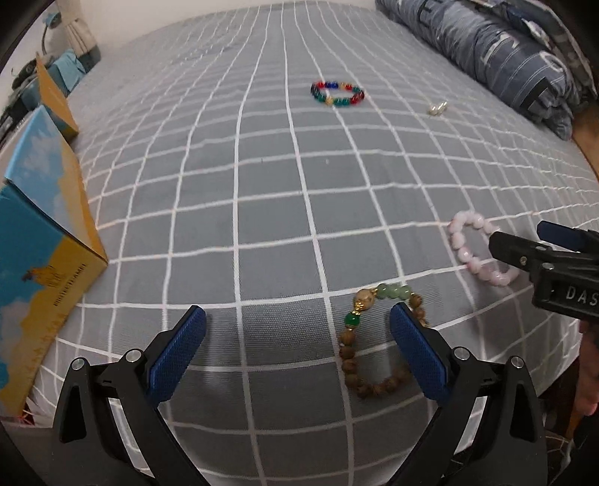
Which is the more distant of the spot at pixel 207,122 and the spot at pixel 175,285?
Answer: That would be the spot at pixel 207,122.
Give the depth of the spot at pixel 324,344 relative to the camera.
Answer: Close to 11.4 cm.
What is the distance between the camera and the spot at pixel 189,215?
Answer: 15.4 cm or so.
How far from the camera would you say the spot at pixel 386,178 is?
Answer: 16.7 cm.
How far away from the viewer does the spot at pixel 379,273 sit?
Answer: About 13.3 cm from the camera.
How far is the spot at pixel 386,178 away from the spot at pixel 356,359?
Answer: They're about 13.4 cm apart.
